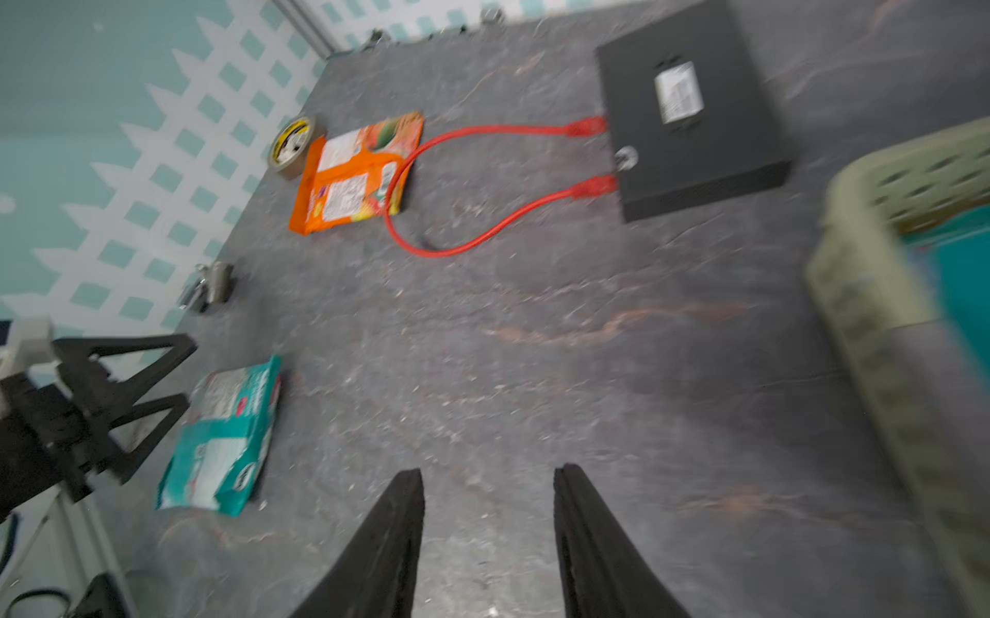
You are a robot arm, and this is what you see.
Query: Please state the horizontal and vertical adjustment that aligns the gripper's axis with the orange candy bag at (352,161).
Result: The gripper should go 16.8 centimeters to the left and 3.9 centimeters up.
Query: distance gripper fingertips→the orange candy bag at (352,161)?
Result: Distance is 42.2 centimeters.
